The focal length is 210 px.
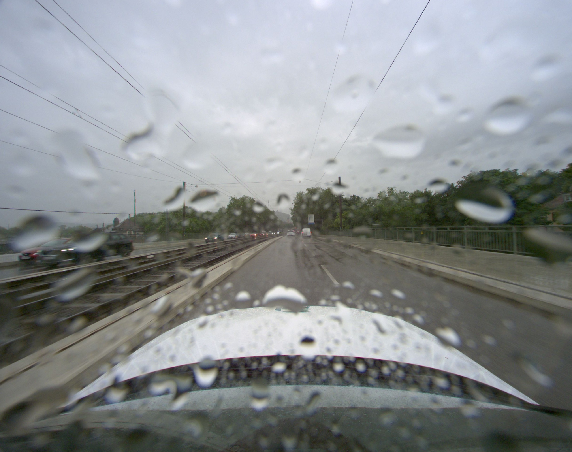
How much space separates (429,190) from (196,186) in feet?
198

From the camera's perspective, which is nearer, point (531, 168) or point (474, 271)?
point (474, 271)

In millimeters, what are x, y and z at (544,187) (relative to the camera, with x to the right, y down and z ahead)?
(49014, -7115, 41262)

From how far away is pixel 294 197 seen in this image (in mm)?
70336

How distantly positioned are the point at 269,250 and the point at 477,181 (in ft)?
159

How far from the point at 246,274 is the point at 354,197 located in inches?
2497

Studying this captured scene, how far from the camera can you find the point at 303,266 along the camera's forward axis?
820 centimetres

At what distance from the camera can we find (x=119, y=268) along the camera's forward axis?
8.05 metres

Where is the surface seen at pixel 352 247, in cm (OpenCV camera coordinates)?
(461, 167, 1565)

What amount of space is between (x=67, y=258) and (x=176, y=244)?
1904cm

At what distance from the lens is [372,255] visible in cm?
1167

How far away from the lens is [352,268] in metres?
7.71

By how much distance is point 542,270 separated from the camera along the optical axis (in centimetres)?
578

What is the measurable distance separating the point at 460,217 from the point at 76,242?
55.4 m

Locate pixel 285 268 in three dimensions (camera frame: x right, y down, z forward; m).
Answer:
(-0.17, 1.55, 7.72)

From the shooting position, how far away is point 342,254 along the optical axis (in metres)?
11.7

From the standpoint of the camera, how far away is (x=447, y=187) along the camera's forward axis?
5372cm

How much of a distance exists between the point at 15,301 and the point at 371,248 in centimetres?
1356

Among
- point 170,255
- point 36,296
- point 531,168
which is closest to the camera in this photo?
point 36,296

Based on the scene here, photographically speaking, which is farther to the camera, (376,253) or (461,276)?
(376,253)

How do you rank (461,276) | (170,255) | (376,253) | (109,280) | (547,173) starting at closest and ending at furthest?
(461,276) < (109,280) < (376,253) < (170,255) < (547,173)

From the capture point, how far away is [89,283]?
5835mm

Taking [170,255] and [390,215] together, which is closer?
[170,255]
